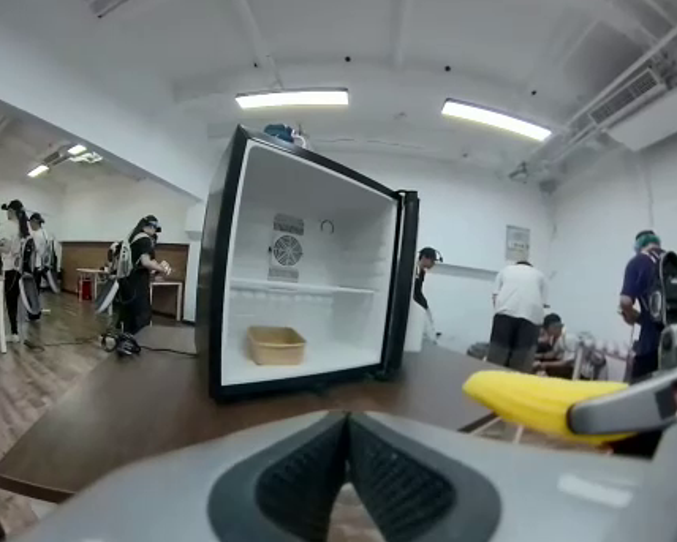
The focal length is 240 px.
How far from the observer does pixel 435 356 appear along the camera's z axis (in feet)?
2.73

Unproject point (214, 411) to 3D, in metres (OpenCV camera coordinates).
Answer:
(-0.221, 0.244, 0.349)

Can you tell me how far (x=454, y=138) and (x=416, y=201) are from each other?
347.7 cm

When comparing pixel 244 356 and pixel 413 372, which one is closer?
pixel 244 356

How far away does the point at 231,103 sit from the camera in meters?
2.78

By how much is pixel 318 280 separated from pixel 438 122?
336.6 centimetres

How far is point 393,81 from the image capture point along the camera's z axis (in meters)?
2.39

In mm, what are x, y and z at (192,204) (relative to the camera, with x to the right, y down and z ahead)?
(-2511, -1189, 3727)

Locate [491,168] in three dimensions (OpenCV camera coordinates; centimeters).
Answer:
(261.6, -182.8, 361.1)

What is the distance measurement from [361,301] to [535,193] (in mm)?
4882

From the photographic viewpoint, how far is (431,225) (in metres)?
3.70

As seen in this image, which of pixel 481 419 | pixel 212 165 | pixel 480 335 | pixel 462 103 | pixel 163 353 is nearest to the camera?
pixel 481 419

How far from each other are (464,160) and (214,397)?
450.5 centimetres

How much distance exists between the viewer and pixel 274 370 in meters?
0.44

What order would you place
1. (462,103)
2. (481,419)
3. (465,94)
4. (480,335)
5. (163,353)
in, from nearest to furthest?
1. (481,419)
2. (163,353)
3. (462,103)
4. (465,94)
5. (480,335)

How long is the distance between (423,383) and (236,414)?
463 mm

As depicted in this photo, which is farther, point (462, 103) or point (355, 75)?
point (355, 75)

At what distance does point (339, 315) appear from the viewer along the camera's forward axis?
71.9cm

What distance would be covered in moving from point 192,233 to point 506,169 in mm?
5522

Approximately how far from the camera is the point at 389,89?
2.51 m

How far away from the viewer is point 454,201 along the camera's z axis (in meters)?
3.70

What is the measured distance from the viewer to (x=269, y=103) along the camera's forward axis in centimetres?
234.9

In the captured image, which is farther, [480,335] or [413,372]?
[480,335]
